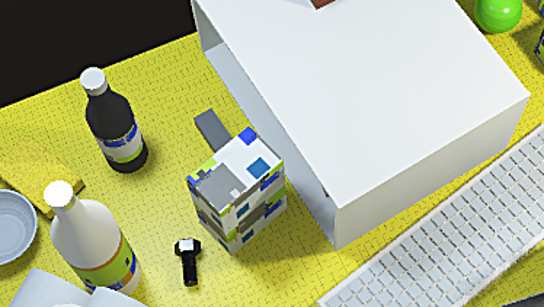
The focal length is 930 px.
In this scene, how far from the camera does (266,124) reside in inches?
54.02

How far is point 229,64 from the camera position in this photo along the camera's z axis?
4.641 feet

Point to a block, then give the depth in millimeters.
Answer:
(213,130), 1351 millimeters

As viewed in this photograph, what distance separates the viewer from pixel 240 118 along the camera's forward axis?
4.547ft

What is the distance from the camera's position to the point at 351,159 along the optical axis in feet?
3.83

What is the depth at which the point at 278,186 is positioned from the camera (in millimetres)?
1230

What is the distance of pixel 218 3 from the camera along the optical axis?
4.153 feet

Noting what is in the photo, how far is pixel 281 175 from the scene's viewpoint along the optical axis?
1.21 metres

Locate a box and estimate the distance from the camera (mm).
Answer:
(239, 189), 1156 mm

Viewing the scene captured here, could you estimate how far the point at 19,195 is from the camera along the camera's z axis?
130.9 centimetres
